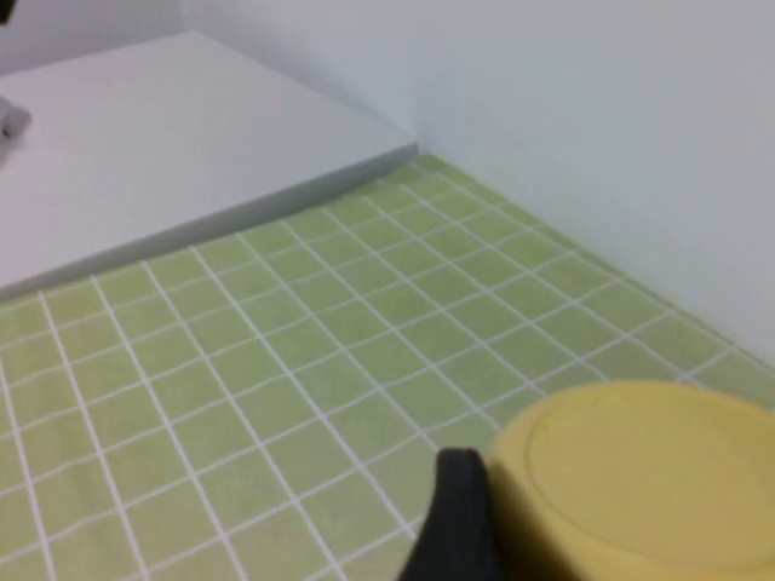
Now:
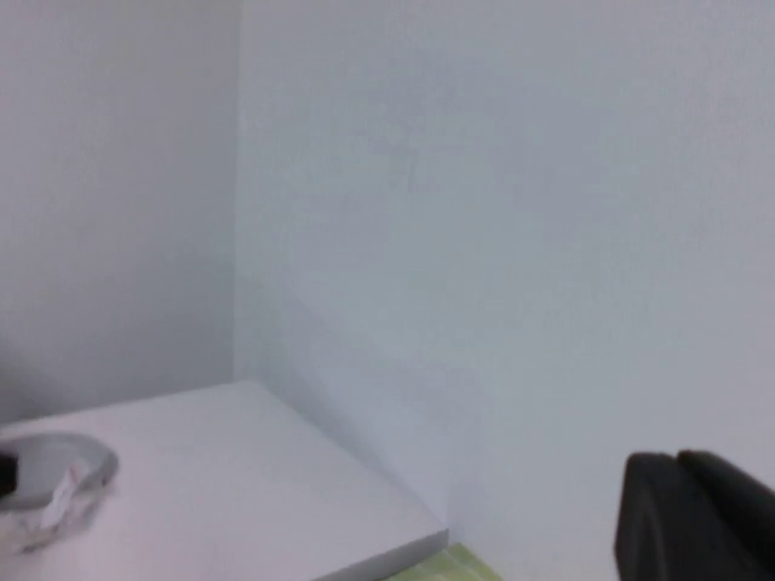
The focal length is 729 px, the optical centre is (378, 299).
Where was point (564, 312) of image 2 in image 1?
out of view
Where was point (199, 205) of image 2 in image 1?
out of view
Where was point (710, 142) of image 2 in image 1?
out of view
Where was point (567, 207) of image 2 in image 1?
out of view
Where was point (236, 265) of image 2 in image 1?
out of view
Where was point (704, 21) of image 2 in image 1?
out of view
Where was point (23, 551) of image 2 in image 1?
out of view
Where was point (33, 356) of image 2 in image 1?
out of view
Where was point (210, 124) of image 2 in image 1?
out of view
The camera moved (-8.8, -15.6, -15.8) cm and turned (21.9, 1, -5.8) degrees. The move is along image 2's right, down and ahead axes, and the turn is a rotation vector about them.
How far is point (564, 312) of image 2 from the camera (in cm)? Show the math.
Match in image 1: out of view, so can't triangulate
Estimated depth: about 64.3 cm
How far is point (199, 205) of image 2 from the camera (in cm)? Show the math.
Match in image 1: out of view, so can't triangulate
Estimated depth: about 112.6 cm
